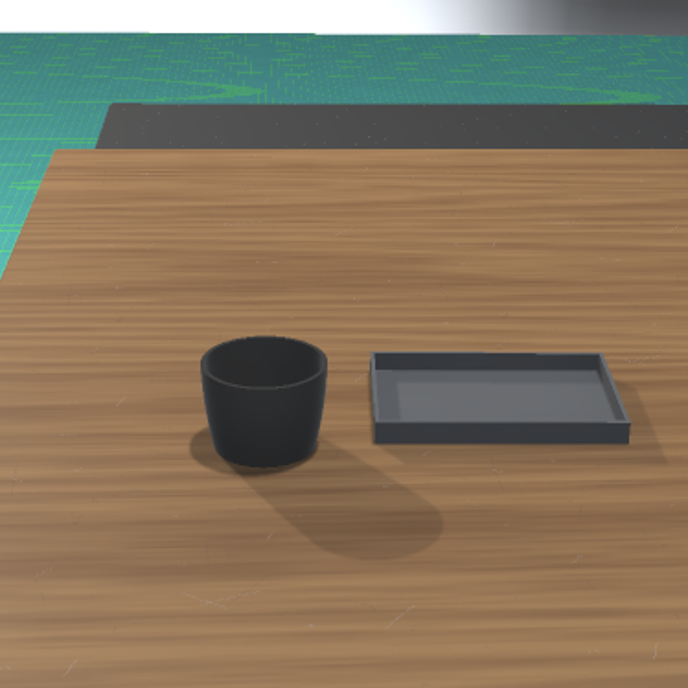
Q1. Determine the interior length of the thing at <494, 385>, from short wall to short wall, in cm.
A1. 11 cm

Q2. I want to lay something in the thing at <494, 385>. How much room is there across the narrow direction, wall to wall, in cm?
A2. 7 cm

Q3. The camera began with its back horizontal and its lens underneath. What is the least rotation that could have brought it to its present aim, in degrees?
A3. 66 degrees

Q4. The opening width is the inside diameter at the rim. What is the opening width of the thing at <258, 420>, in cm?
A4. 5 cm

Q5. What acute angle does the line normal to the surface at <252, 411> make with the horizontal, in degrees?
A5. 4 degrees

